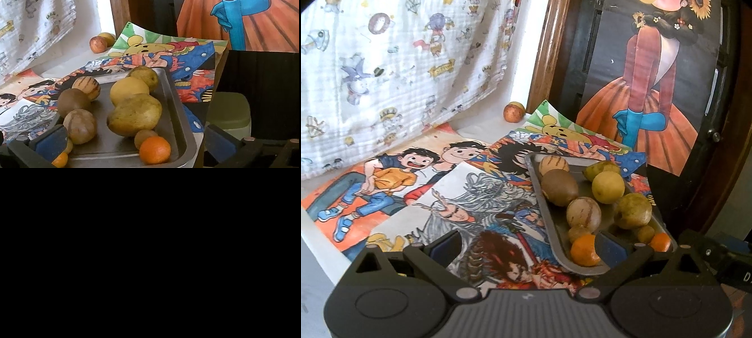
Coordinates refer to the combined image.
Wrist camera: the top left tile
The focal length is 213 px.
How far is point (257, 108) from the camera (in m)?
0.872
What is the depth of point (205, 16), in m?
0.838
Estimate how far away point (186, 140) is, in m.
0.232
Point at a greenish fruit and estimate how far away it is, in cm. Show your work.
Pixel: (143, 76)
Edge pixels: (133, 68), (157, 84)
Size in pixels = √((157 - 133)² + (84 - 68)²) = 29 px
Real size ≈ 5.0 cm
Distance = focal length · real size / size in pixels = 213 · 5.0 / 29 = 36.7 cm
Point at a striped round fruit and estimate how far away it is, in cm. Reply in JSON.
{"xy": [79, 126], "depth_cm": 26.7}
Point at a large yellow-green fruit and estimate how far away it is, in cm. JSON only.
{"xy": [135, 115], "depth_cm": 25.1}
